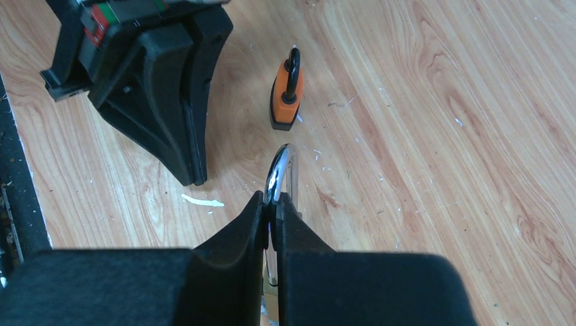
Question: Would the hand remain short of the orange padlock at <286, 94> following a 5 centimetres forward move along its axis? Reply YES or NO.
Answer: YES

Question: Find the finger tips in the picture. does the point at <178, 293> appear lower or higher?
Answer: lower

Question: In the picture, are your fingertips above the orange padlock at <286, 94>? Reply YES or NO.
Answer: NO

